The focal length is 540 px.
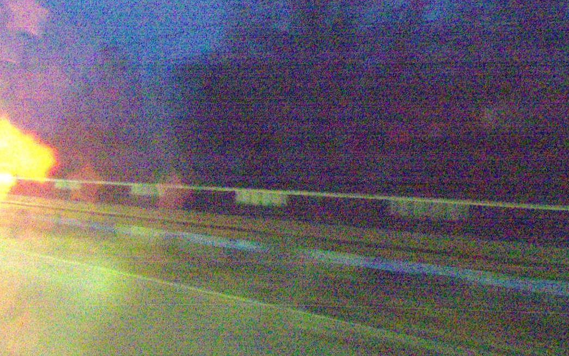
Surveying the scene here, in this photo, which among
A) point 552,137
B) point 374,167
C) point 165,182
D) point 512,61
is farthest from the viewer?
point 512,61

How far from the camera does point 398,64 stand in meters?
32.8

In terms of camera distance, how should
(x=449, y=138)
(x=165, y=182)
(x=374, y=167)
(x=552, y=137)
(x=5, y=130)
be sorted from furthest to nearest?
1. (x=374, y=167)
2. (x=449, y=138)
3. (x=552, y=137)
4. (x=165, y=182)
5. (x=5, y=130)

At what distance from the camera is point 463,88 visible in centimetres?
2756

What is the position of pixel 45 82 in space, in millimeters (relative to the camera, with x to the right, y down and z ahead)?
(-2860, -1104, 6104)

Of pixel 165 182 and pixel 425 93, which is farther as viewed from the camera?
pixel 425 93

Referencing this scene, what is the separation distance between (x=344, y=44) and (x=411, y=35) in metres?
3.92

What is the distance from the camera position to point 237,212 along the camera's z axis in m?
29.5

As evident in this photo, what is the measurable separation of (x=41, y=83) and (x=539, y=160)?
75.8 feet

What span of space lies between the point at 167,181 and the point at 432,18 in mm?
29696

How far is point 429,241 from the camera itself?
23.7 metres

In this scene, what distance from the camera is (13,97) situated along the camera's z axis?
5876mm

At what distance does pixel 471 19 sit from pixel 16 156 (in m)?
25.6

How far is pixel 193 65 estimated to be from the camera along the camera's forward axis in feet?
179

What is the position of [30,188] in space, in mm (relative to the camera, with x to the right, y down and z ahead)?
(-2998, 141, 6066)

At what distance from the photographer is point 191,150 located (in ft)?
144

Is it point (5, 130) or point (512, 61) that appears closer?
point (5, 130)

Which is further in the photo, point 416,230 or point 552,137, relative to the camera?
point 416,230

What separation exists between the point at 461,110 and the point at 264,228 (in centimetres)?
1069

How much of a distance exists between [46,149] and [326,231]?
2090 cm

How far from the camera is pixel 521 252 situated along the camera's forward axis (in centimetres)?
2190

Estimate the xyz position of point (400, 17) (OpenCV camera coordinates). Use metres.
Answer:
(6.44, -8.85, 31.78)

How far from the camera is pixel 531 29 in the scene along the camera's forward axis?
33592mm
